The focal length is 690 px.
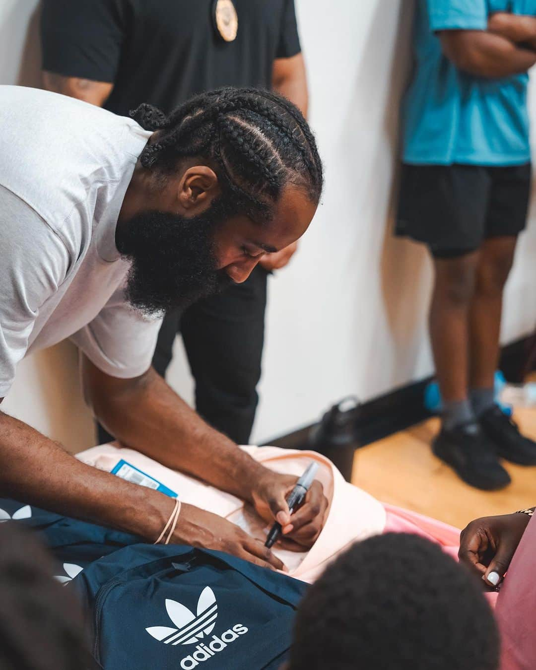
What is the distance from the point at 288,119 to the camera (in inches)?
37.8

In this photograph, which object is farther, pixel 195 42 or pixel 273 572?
pixel 195 42

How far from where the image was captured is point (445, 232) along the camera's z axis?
2.04 m

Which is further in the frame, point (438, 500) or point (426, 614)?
point (438, 500)

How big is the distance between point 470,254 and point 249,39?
1023 mm

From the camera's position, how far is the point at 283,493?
1.12 m

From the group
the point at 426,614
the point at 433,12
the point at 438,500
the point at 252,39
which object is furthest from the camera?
the point at 438,500

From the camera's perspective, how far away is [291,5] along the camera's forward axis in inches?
59.7

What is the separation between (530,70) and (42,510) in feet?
6.94

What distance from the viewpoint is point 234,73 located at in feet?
4.75

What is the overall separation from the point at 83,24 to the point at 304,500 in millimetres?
936

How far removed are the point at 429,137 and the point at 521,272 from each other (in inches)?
42.1

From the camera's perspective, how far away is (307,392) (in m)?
2.25

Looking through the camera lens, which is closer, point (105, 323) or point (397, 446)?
point (105, 323)

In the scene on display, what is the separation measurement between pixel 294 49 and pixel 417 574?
1.37 m

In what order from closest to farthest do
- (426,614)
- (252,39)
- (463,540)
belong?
(426,614), (463,540), (252,39)

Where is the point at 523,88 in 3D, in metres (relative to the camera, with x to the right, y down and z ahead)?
(0.72, -0.70, 1.95)

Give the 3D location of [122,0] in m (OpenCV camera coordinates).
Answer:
(-0.27, -0.62, 1.27)

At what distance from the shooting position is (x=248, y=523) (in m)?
1.15

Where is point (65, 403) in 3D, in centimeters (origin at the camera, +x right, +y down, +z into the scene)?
(-49, 17, 166)

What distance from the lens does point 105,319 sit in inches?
47.2

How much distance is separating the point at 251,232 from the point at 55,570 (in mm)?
605

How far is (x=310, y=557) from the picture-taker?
1.01m
